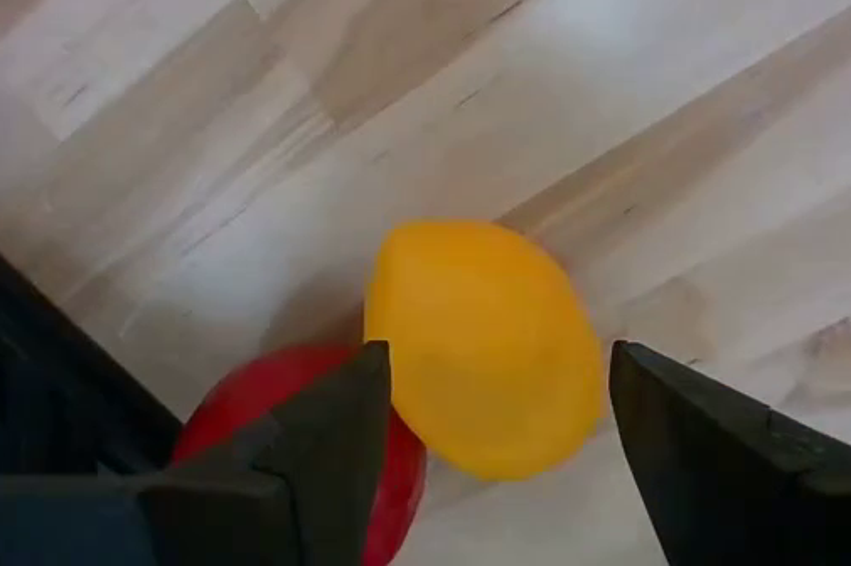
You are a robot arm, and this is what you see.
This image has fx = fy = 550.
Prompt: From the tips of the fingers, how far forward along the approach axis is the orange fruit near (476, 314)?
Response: That'd be 1.4 centimeters.

